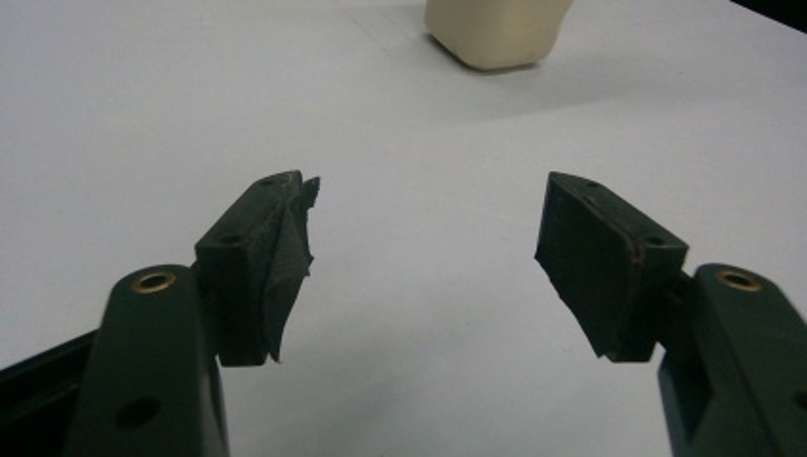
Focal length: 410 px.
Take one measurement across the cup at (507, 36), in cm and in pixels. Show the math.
Real size ~ 9.0 cm
Endpoints: (431, 36), (556, 36)
Apparent size = 556 - 431 = 125 px
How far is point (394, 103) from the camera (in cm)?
25.2
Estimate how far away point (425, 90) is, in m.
0.268
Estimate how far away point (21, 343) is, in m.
0.128
